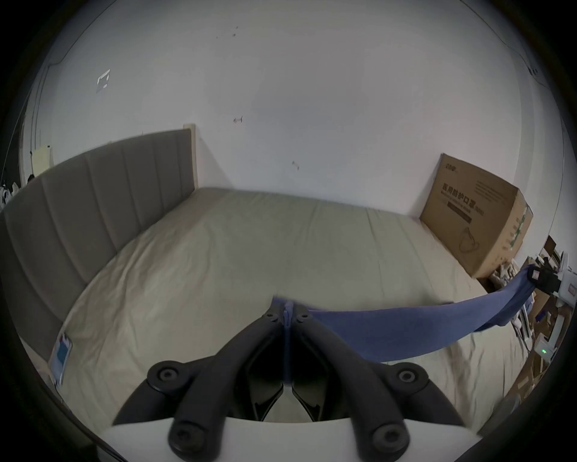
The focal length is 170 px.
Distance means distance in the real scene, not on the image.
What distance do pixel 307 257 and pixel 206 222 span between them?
0.403 meters

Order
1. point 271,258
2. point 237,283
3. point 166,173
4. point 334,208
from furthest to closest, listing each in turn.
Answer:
point 334,208, point 166,173, point 271,258, point 237,283

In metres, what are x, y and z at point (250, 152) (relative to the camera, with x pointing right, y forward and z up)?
(-0.209, 0.851, 0.427)

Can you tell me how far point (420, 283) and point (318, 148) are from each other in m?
0.768

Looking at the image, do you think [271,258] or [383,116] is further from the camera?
[383,116]

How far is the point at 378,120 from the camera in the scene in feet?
2.256

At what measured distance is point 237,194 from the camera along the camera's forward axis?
0.869 m

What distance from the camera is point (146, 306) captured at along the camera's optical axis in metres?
0.278

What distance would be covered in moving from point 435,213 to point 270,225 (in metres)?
1.019

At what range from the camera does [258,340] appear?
68 mm

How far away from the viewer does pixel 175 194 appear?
2.401 ft

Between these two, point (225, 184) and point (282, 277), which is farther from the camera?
point (225, 184)

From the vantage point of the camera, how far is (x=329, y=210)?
2.697 feet

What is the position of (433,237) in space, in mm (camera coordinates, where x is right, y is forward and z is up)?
(834, 756, -34)

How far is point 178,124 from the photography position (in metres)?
0.750

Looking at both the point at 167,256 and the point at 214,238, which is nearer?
the point at 167,256

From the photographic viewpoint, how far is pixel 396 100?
605 mm

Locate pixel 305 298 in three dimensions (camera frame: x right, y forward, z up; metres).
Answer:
(0.040, 0.380, -0.157)

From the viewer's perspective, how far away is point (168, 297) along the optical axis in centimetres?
31.7

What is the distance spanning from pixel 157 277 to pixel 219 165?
0.742 meters

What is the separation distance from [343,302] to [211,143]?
98.8 centimetres

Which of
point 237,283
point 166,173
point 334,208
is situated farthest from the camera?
point 334,208

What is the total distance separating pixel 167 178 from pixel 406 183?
1.306 metres
